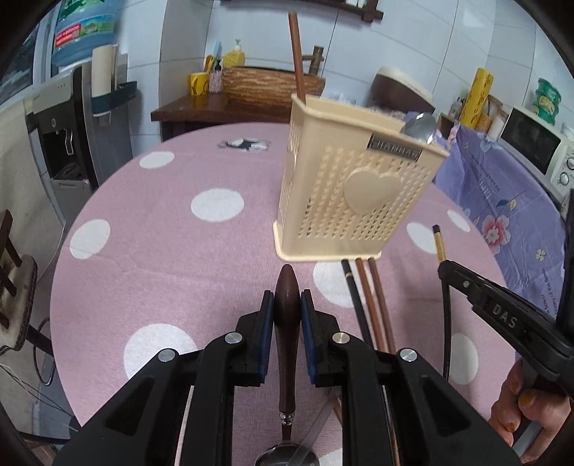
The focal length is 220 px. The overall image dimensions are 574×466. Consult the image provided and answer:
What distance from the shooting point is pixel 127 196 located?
26.0 cm

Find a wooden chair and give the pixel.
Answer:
[14, 286]

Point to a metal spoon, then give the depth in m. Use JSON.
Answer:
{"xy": [419, 127], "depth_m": 0.175}

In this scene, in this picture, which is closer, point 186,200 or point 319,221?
point 319,221

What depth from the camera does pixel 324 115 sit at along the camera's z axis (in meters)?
0.12

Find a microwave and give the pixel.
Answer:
(534, 143)

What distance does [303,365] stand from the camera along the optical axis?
0.16m

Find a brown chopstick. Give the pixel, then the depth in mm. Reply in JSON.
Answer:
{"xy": [297, 57], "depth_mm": 138}

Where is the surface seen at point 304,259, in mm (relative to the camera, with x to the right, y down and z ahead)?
(17, 20, 234)

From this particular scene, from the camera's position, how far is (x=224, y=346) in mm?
72

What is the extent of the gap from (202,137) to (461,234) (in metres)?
0.59

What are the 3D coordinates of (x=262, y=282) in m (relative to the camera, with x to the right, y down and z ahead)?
(-0.024, 0.041, 0.210)

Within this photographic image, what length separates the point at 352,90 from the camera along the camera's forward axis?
868 millimetres

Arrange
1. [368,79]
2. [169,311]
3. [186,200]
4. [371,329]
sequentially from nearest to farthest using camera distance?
1. [169,311]
2. [371,329]
3. [186,200]
4. [368,79]

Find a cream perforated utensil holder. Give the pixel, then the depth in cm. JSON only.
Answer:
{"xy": [354, 186], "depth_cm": 16.7}

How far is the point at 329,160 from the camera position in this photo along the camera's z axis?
0.484ft

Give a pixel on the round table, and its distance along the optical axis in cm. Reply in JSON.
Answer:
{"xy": [161, 222], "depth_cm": 23.8}

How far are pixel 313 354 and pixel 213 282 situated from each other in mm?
150

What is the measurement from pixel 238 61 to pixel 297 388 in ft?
3.72

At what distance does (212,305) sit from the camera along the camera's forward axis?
18.3 centimetres

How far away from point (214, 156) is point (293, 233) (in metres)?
0.26

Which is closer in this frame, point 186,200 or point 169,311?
point 169,311

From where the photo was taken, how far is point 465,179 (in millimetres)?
698
